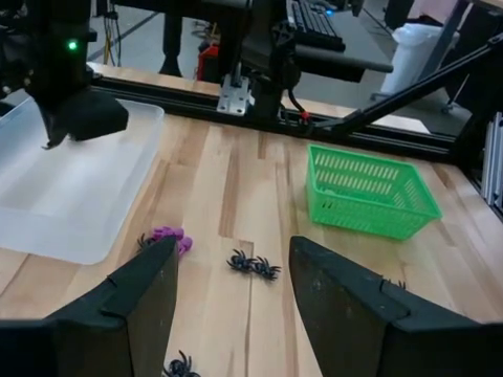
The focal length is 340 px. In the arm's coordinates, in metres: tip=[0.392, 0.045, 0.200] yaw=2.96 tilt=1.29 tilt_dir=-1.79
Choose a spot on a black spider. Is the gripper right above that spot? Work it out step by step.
Black spider: pixel (267, 270)
Going straight down, the gripper lands: below the image
Error right in the image ≈ 0.082 m
Error up in the image ≈ 0.164 m
Image right, in the arm's axes = (cos(yaw), sin(yaw)) = (cos(2.96), sin(2.96)) = (-0.984, 0.181)
Image up, in the arm's axes = (-sin(yaw), cos(yaw)) = (-0.181, -0.984)
Move = error right · image right + error up · image up = 0.082 · (-0.984, 0.181) + 0.164 · (-0.181, -0.984) = (-0.110, -0.147) m
New position = tip + move = (0.392, 0.045) + (-0.110, -0.147) = (0.282, -0.102) m
Distance to move = √((-0.110)² + (-0.147)²) = 0.184 m
Lined up (within 0.02 m)? 0.184 ≥ 0.02, so no
